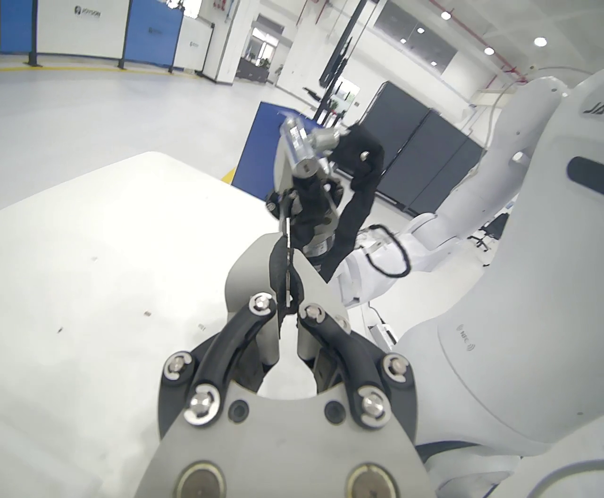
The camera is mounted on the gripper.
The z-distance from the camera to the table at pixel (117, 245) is 39.2 cm.
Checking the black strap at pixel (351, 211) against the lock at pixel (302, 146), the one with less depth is the lock.
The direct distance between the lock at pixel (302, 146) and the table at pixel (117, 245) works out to 39.4 cm.
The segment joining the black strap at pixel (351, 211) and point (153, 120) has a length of 299.9 cm.
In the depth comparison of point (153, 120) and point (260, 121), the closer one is point (260, 121).
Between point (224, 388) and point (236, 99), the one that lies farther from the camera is point (236, 99).
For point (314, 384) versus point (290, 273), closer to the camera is point (290, 273).
